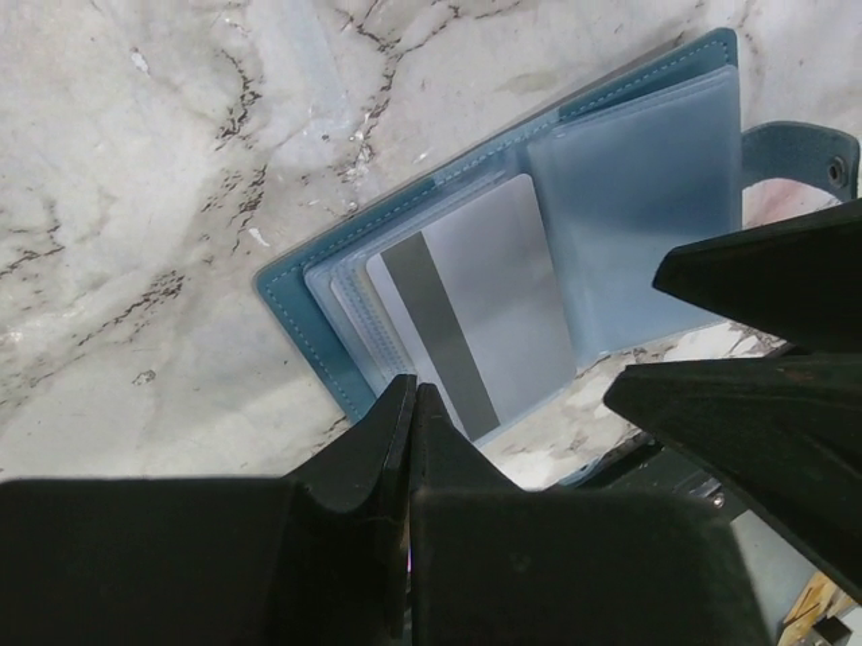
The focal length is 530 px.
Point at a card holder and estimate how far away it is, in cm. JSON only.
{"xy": [633, 164], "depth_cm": 15.8}
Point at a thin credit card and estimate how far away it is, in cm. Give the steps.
Location: (468, 292)
Opposite edges: (408, 352), (555, 278)
Size in pixels = √((555 − 408)² + (352 − 278)²) = 165 px
True size ≈ 5.3 cm
Distance = focal length × true size ÷ size in pixels = 530 × 5.3 ÷ 165 = 17.0 cm
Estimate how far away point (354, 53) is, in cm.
12.9
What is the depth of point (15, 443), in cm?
14.0
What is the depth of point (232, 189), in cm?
13.2
